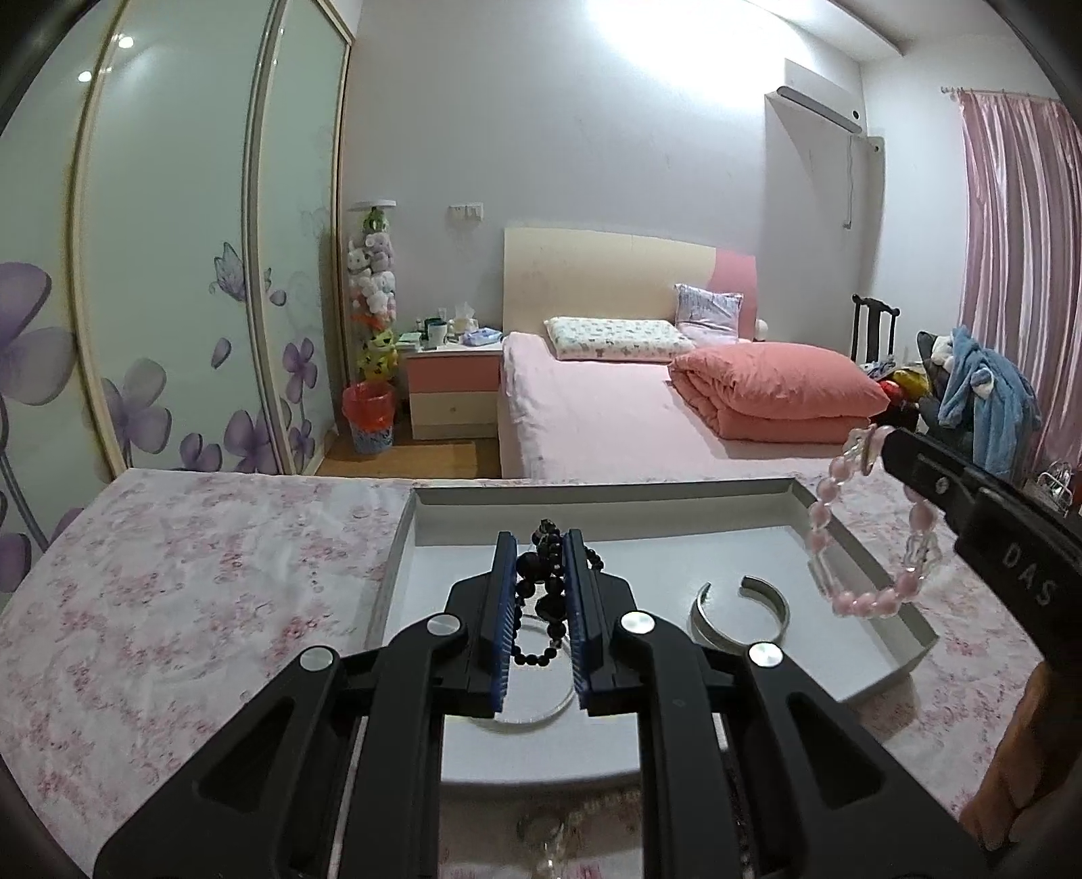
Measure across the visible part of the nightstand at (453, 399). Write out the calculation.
Real span ≈ 46.4 cm
Edge pixels: (451, 343), (455, 438)
Apparent span = √((455 − 451)² + (438 − 343)²) = 95 px
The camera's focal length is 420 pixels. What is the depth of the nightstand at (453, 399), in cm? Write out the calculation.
Depth = focal length × real span ÷ apparent span = 420 × 46.4 ÷ 95 = 205.1 cm
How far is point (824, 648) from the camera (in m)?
0.20
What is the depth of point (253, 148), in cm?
88.9
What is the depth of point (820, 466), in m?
1.05
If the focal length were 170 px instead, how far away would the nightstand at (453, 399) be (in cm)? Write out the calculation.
Depth = focal length × real span ÷ apparent span = 170 × 46.4 ÷ 95 = 83.0 cm
